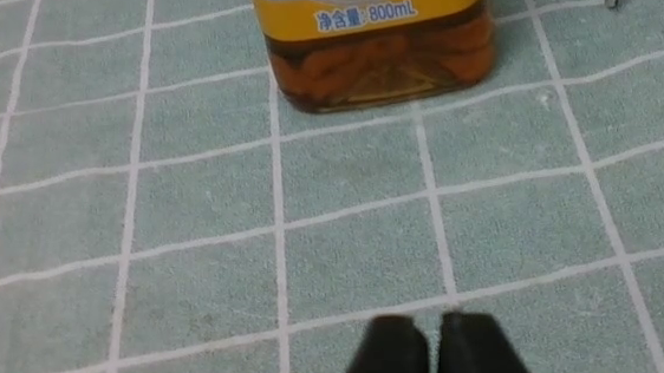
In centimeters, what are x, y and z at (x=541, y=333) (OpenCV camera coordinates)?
(5.5, 3.8, 27.7)

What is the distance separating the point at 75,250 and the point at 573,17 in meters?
0.185

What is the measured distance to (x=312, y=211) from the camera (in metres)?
0.327

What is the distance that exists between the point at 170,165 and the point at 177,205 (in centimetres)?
2.0

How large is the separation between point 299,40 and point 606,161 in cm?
10.3

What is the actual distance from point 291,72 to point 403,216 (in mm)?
65

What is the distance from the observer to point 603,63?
0.348m

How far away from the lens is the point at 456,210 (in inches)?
12.40

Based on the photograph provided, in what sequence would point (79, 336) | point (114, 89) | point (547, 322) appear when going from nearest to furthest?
point (547, 322) → point (79, 336) → point (114, 89)

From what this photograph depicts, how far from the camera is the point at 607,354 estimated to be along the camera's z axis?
268 millimetres

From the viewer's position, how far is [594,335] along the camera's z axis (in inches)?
10.77

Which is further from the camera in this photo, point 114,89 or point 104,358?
point 114,89

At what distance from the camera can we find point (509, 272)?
0.294 m

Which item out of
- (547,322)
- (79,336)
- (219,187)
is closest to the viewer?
(547,322)

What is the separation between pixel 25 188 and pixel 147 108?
0.163 ft

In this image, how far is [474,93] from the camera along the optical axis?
351 mm

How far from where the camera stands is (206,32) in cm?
40.9

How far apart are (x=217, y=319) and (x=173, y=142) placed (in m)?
0.083

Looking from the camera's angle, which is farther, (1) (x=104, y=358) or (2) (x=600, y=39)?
(2) (x=600, y=39)

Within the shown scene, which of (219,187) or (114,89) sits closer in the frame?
(219,187)

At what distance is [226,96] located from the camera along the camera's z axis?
14.87 inches

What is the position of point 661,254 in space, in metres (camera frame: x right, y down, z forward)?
(0.090, 0.019, 0.288)

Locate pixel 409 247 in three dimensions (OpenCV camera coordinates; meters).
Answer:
(0.022, 0.018, 0.308)
